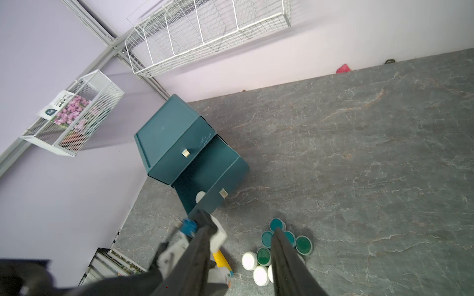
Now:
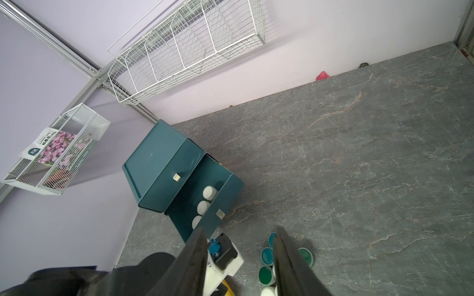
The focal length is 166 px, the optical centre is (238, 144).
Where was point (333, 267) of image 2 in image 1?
[331, 257]
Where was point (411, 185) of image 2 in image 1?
[422, 190]
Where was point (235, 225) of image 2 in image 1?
[238, 206]
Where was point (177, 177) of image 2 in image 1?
[186, 153]
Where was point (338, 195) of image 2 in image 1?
[345, 190]
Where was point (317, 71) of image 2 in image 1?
[339, 63]
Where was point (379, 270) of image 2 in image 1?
[376, 267]
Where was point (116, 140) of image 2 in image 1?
[128, 111]
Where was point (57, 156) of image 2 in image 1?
[72, 119]
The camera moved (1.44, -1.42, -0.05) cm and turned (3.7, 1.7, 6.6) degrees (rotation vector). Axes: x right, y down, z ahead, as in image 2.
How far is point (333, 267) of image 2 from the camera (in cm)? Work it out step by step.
Match in image 1: (331, 257)
Lens distortion: small, but non-square pixels can throw off triangulation
Depth: about 33.7 cm
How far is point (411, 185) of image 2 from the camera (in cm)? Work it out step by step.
Match in image 1: (422, 190)
Lens distortion: small
Without the rotation = (422, 190) rotated by (-3.7, -1.7, -6.6) degrees = (419, 179)
Shift in x = 419 - 411 = 8 px, too small to triangulate
Depth: about 34.1 cm
